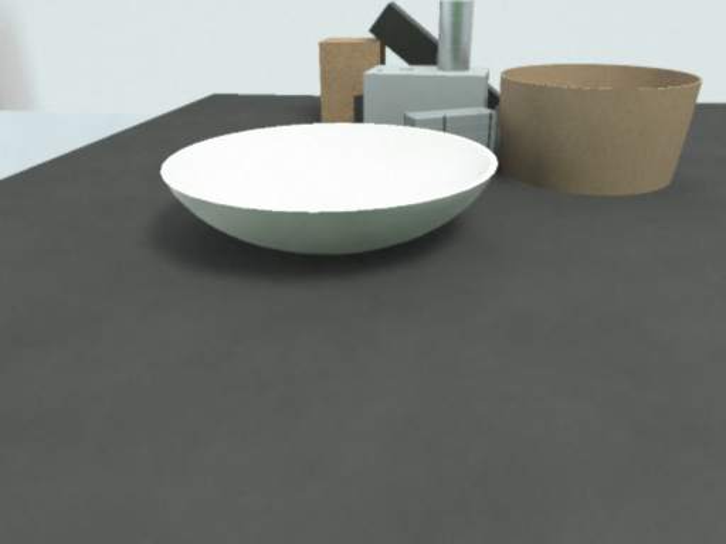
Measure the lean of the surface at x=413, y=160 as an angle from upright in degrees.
43 deg

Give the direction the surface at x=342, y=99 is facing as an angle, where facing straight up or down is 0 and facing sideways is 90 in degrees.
90 deg

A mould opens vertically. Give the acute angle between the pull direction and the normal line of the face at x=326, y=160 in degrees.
43 deg

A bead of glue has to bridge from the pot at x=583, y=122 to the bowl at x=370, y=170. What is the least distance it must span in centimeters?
5 cm

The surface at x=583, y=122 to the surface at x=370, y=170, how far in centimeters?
13 cm

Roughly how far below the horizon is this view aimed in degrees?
25 deg

